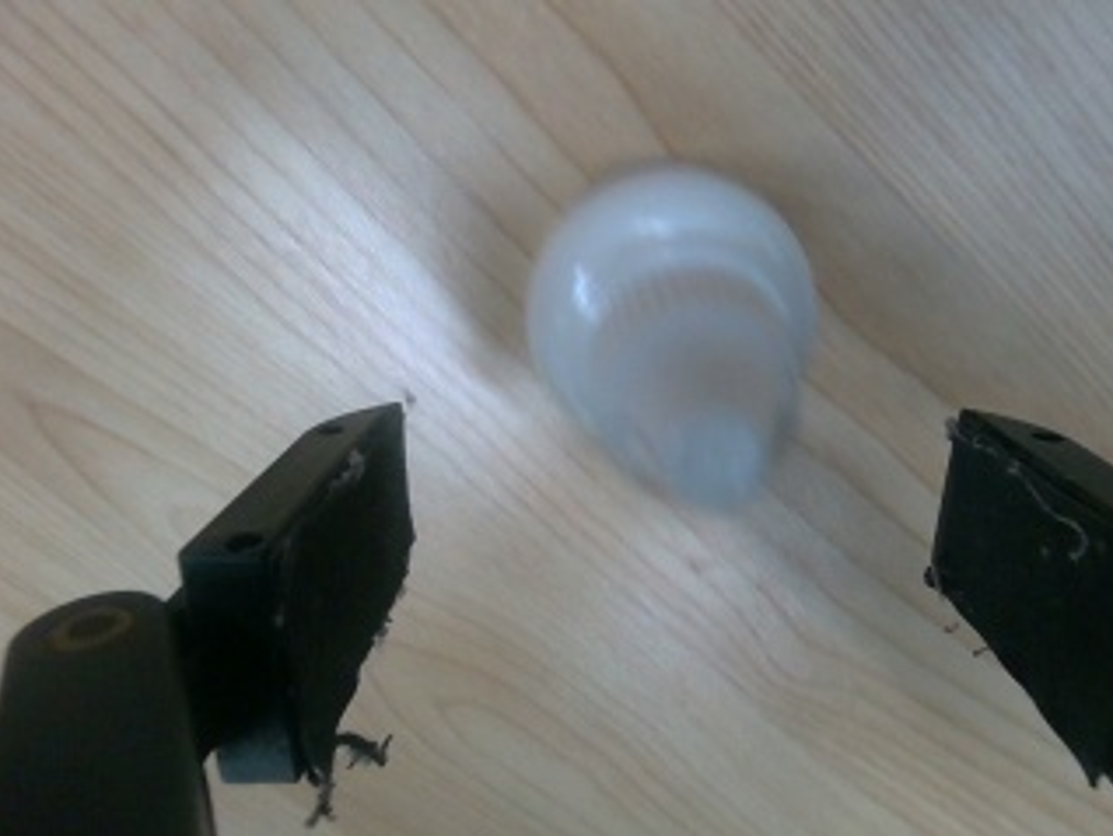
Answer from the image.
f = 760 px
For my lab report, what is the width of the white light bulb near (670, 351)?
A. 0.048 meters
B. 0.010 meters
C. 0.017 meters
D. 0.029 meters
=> A. 0.048 meters
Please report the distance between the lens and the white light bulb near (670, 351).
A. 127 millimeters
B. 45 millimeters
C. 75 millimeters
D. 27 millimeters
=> A. 127 millimeters
